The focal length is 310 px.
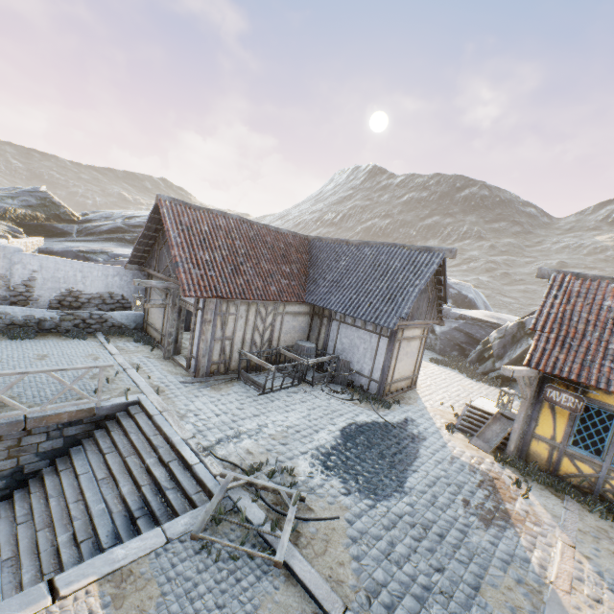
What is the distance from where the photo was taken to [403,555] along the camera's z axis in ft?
17.4

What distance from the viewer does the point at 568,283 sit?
377 inches

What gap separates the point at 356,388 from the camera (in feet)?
39.3

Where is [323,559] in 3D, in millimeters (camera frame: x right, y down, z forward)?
(272, 4091, 4969)

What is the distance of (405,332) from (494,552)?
23.3 feet

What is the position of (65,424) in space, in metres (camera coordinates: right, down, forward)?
(-6.02, 2.93, 7.66)

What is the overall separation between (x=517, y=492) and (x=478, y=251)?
3186 inches

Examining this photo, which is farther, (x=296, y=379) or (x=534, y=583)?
(x=296, y=379)

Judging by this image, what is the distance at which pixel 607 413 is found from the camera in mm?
7699

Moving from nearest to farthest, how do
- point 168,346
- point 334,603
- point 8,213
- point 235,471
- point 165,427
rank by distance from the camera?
point 334,603
point 235,471
point 165,427
point 168,346
point 8,213

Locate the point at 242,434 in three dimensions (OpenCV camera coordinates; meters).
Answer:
(-1.68, 3.30, 7.96)

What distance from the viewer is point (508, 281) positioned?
2354 inches

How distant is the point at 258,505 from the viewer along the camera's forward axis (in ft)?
19.1

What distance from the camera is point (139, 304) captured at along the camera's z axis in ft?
34.8

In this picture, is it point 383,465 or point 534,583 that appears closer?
point 534,583

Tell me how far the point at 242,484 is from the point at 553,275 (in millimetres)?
11023

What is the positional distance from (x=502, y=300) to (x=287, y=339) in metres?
48.3

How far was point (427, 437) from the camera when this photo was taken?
31.3 feet

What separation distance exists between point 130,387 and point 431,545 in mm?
8667

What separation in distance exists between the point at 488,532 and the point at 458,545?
3.11 ft

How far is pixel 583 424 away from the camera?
8000 mm

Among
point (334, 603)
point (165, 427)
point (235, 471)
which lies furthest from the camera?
point (165, 427)

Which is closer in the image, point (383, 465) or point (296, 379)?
point (383, 465)
